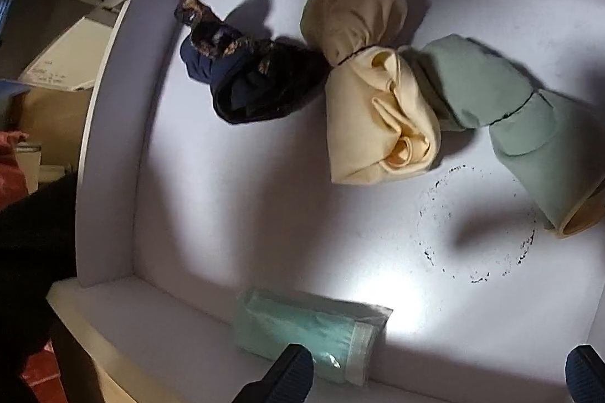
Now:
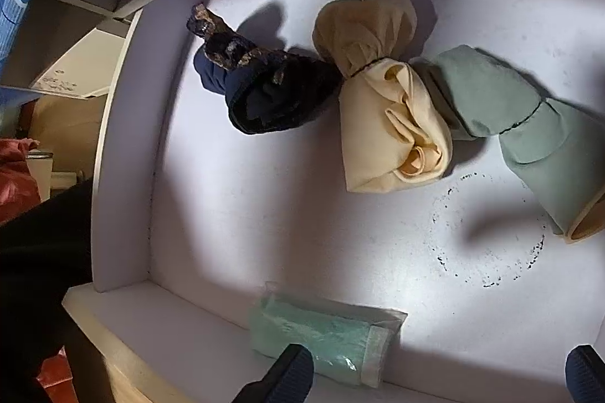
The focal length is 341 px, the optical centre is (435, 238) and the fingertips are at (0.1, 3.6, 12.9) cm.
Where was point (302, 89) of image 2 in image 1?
[289, 79]
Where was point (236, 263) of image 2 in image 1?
[220, 257]
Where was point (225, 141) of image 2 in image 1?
[210, 132]
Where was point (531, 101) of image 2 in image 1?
[522, 91]
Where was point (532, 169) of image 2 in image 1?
[522, 161]
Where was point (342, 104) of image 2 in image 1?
[328, 93]
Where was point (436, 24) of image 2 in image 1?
[427, 13]
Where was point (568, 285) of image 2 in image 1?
[559, 281]
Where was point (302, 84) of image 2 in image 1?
[289, 74]
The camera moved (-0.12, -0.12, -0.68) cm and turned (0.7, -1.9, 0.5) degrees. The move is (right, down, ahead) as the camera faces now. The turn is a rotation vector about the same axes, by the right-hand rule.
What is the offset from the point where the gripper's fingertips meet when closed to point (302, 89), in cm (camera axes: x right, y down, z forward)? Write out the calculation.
In image 1: (289, 79)
Lens distortion: too large to triangulate
Depth: about 20.2 cm
Right of the camera: about -9.0 cm
Down from the camera: about -10.1 cm
From the fingertips = (right, down, depth) - fingertips = (-9.0, -10.1, 20.2) - (0.1, 3.6, 12.9) = (-9.1, -13.7, 7.3) cm
Between the fingers? no
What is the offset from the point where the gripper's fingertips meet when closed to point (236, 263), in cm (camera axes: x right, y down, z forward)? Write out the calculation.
In image 1: (220, 257)
Lens distortion: too large to triangulate
Depth: about 25.9 cm
Right of the camera: about -17.3 cm
Down from the camera: about 2.1 cm
From the fingertips = (right, down, depth) - fingertips = (-17.3, 2.1, 25.9) - (0.1, 3.6, 12.9) = (-17.4, -1.5, 13.0) cm
Between the fingers? no
